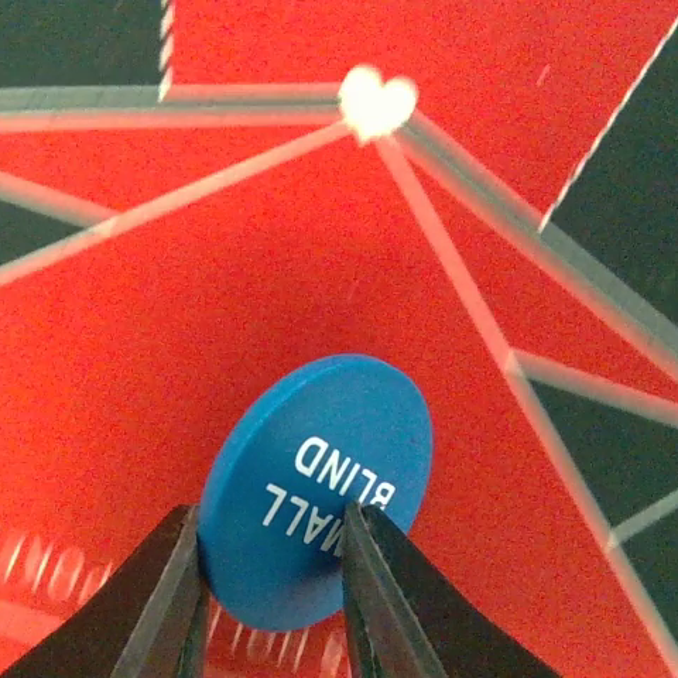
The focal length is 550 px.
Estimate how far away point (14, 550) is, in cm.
10.1
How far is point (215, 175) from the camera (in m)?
0.12
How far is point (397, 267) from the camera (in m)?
0.12
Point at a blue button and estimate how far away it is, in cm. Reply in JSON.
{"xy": [339, 434], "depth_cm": 8.8}
